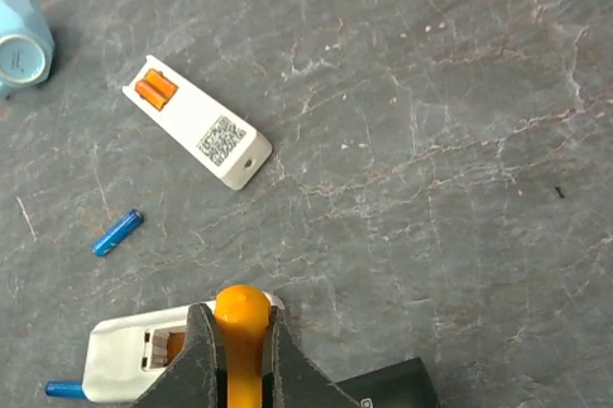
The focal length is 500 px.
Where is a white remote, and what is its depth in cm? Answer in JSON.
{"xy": [219, 139], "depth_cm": 29.1}
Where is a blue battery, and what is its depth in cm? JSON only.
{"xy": [134, 219], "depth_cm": 33.1}
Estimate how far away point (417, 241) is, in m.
0.226
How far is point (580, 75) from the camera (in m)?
0.211
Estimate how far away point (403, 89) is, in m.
0.258
